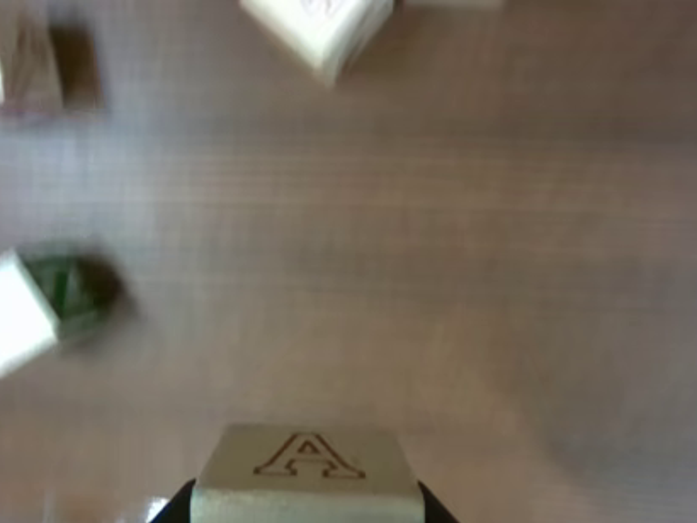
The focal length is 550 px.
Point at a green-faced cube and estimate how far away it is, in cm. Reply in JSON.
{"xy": [29, 304], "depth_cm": 17.7}
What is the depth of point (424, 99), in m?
0.17
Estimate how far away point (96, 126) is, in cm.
19.3
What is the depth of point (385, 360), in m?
0.19
